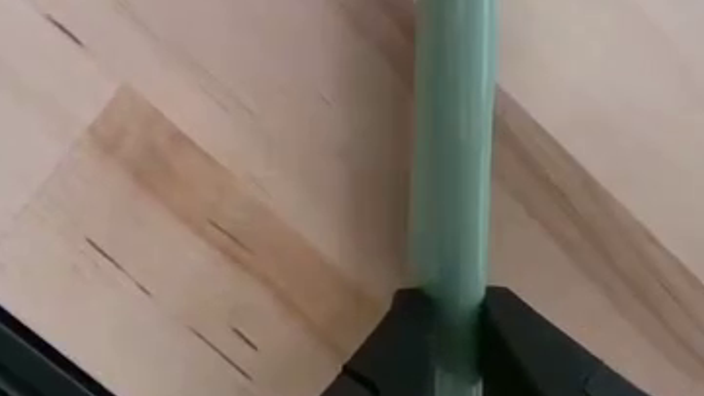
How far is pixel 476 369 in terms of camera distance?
0.303 ft

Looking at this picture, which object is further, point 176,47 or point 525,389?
point 176,47

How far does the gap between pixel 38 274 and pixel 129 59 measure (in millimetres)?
42

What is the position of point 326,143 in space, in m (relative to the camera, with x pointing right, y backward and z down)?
(-0.004, -0.106, -0.009)

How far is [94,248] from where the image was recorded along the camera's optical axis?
0.370 ft

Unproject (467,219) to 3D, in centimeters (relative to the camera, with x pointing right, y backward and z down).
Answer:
(1.7, -9.2, 0.3)

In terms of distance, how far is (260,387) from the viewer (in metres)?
0.115

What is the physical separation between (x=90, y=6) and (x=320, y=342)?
6.8cm

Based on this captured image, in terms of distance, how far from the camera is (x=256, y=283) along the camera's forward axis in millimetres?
112

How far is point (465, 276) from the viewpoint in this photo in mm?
93

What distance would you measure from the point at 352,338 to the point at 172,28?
61 millimetres

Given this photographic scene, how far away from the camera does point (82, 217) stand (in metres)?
0.113

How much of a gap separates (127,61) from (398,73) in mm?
44

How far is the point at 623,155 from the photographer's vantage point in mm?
102

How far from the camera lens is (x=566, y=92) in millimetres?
101

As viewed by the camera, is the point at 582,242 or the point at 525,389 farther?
the point at 582,242

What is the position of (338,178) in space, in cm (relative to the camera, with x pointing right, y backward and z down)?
(-0.2, -10.7, -0.3)

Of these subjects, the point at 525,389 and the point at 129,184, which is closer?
the point at 525,389

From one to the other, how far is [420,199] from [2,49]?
73 mm

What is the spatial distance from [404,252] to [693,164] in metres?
0.050

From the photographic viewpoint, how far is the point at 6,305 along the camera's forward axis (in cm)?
11.7
